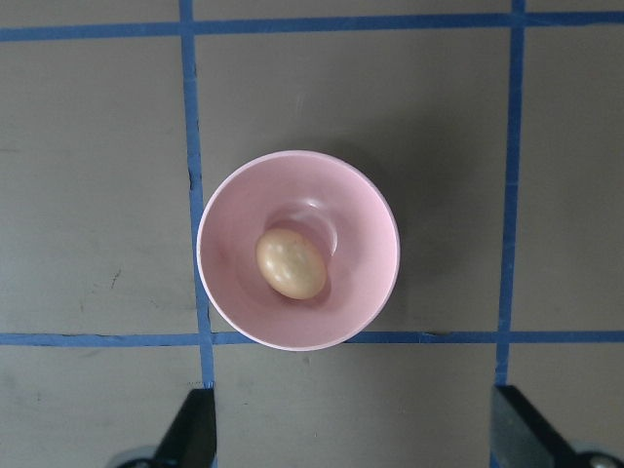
Between the surface at (8,129) and the surface at (19,166), the distance is three centimetres.
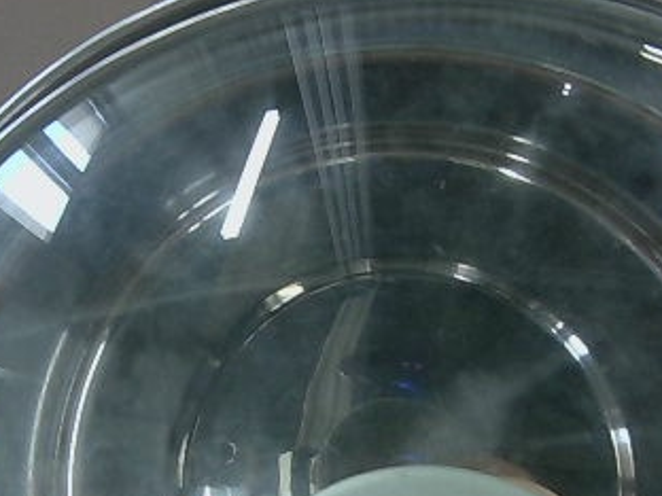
Between the surface at (404,295) and the surface at (654,410), the distance is seven centimetres.
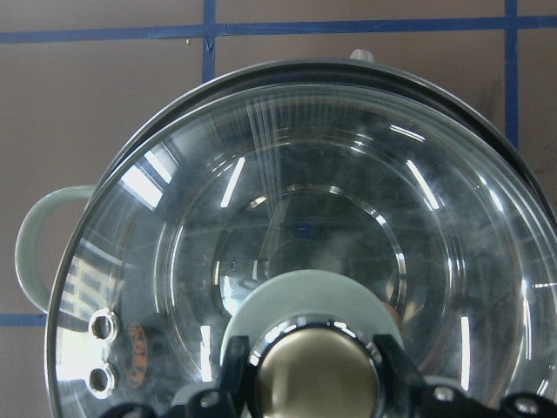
Between the surface at (66,104) and the surface at (261,278), the distance is twenty-two centimetres.
